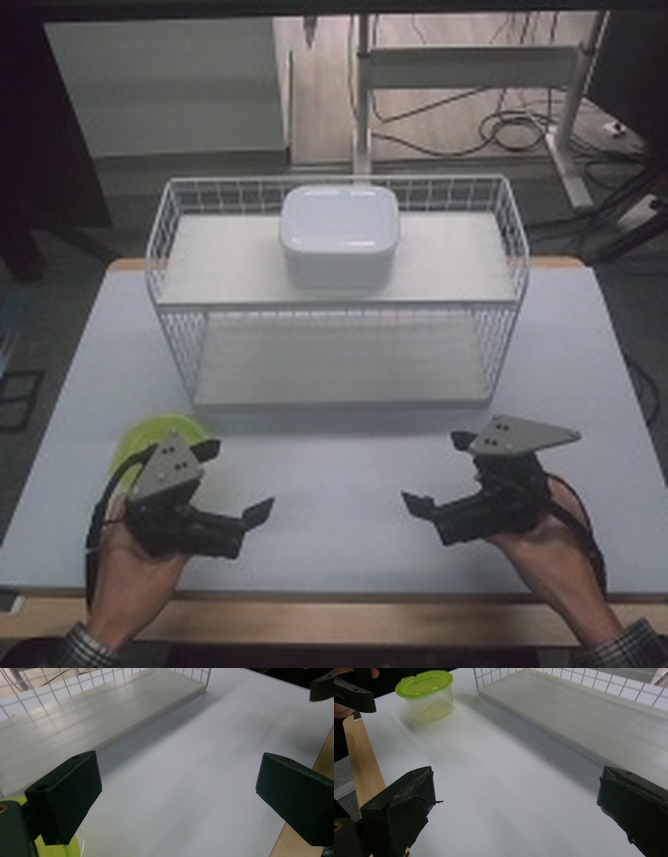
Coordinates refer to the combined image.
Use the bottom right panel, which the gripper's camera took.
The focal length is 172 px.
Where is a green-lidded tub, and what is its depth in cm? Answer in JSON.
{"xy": [425, 692], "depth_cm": 28.8}
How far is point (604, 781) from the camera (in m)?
0.083
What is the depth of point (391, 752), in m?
0.285
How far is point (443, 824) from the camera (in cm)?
19.7
